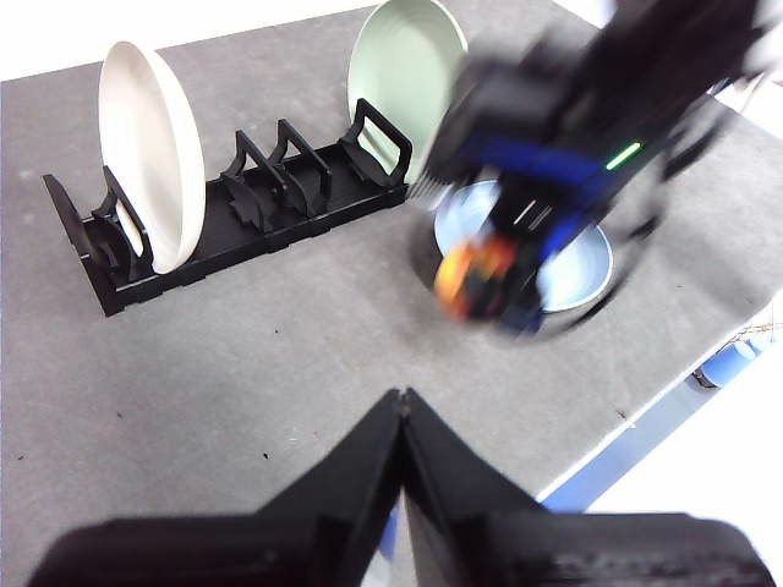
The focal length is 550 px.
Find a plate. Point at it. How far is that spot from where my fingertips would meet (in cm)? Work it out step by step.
Where the fingertips would meet: at (405, 427), depth ≈ 12.3 cm
Plate: at (151, 146), depth ≈ 52.8 cm
Ahead = object depth - fingertip depth = 52.8 - 12.3 = 40.5 cm
Right of the fingertips ≈ -23.7 cm
Down from the fingertips ≈ -17.0 cm
Distance = √(ahead² + right² + down²) = √(40.5² + (-23.7)² + (-17.0)²) = 49.9 cm
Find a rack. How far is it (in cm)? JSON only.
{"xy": [267, 207], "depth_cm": 60.5}
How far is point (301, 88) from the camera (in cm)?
78.8
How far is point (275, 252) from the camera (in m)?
0.586
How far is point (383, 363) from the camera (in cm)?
51.6
